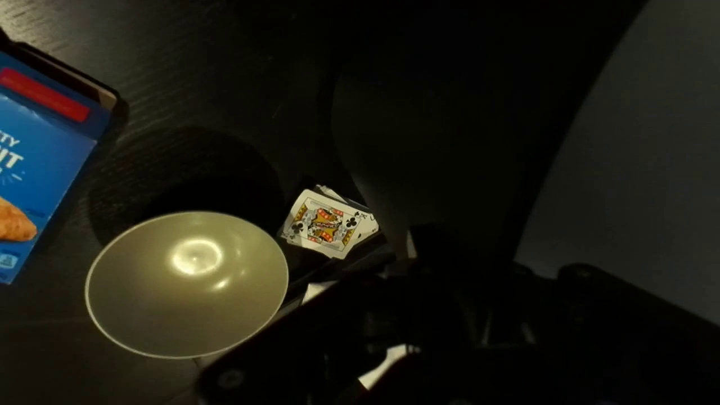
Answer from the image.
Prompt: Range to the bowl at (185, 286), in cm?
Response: 41.7 cm

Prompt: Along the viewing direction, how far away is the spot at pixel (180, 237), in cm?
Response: 38.2 cm

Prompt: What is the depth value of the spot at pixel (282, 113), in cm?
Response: 37.8 cm

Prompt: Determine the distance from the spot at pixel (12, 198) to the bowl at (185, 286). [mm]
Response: 165 mm

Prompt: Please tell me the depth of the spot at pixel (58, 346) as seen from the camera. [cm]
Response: 41.9 cm

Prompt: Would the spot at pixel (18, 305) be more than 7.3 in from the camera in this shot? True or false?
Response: True

